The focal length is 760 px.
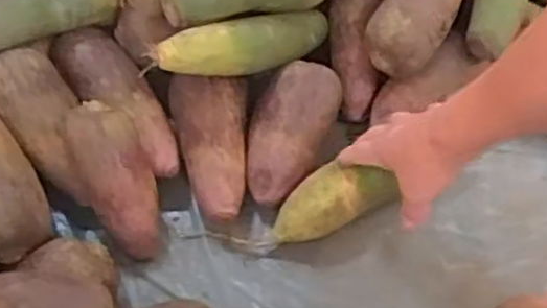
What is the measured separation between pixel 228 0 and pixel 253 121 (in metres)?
0.115

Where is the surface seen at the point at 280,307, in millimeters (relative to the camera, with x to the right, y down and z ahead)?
(7, 136, 672)

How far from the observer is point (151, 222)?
69.3 cm

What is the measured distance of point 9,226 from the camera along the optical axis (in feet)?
2.030

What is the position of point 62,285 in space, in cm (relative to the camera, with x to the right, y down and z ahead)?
(-15.3, 9.5, 56.1)

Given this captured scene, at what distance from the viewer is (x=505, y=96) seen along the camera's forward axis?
0.453 m

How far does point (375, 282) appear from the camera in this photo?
0.683m

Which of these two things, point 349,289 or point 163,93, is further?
point 163,93

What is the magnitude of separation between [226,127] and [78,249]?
0.173 m

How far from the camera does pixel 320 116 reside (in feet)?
2.315

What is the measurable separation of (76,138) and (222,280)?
0.183 metres

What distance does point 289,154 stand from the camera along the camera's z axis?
27.46 inches

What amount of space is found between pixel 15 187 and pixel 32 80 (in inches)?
4.47

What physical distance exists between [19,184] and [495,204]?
0.429m

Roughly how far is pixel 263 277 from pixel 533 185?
0.278 metres

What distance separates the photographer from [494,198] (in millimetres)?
720

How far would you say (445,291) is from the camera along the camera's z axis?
26.71 inches

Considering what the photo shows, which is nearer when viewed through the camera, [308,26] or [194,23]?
[194,23]

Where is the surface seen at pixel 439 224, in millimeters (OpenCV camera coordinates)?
(158, 67, 711)

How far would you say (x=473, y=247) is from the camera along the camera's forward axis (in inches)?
27.55
